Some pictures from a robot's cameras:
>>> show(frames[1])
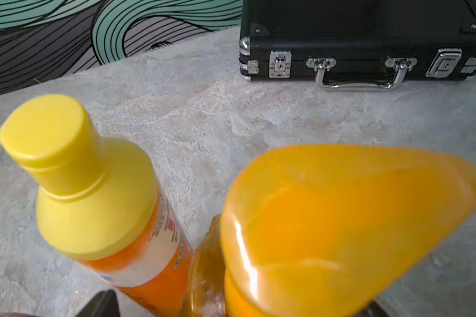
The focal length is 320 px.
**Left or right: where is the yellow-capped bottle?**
left

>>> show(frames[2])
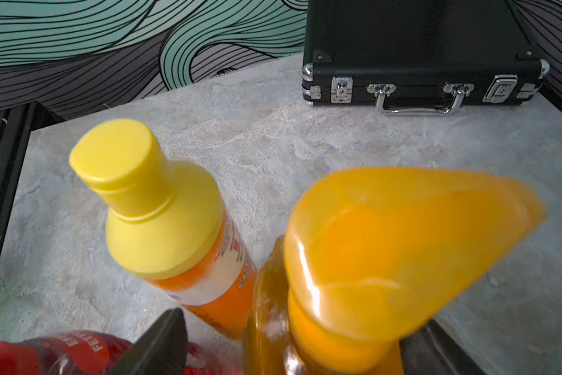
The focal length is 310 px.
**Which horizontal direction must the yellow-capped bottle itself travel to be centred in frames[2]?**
right

